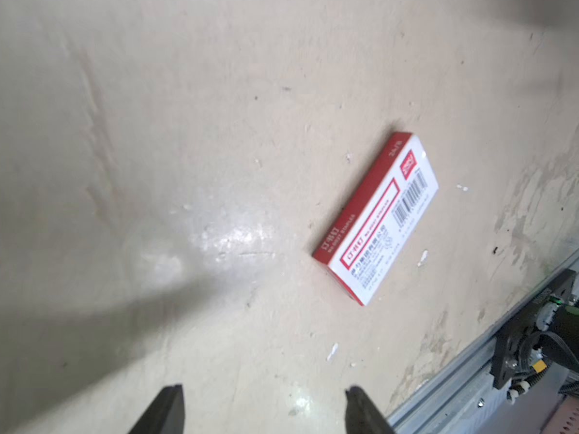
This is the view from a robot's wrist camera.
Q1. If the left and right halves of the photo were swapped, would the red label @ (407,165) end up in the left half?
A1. Yes

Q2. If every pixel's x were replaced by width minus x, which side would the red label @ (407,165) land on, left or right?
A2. Left

